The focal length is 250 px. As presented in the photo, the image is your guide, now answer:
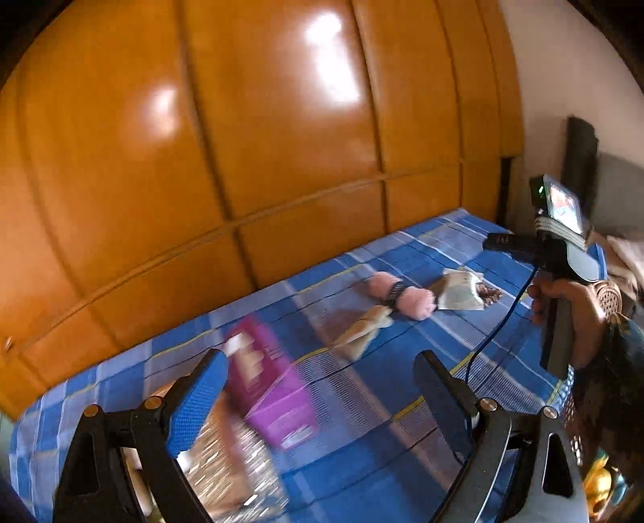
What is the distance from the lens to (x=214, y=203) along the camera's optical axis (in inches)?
16.75

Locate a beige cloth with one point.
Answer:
(362, 330)

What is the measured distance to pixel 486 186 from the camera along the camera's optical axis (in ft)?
2.739

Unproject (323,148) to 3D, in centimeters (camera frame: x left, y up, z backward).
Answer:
(-0.7, 28.2, -47.3)

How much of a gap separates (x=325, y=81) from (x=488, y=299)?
1.785 ft

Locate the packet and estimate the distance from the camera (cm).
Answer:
(459, 292), 38.7 cm

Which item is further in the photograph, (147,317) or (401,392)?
(147,317)

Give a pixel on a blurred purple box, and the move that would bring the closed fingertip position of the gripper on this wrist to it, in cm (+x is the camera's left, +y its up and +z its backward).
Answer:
[278, 394], offset (3.6, -6.3, -6.5)

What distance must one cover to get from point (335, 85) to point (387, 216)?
1.234 ft

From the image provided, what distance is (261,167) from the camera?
0.436 m

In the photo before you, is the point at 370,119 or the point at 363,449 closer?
the point at 363,449

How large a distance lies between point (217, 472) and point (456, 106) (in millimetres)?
1004

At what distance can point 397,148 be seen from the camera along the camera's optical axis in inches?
21.92

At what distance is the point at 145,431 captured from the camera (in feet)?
0.165

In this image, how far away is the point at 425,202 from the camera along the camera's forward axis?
27.47 inches

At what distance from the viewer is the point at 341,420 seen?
286mm

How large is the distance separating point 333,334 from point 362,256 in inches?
9.43

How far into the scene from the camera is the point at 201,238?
17.53 inches

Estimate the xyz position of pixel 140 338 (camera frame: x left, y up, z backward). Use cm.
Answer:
(42.5, -13.4, -46.1)

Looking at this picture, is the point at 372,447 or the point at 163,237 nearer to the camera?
the point at 372,447

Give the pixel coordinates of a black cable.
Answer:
(498, 329)
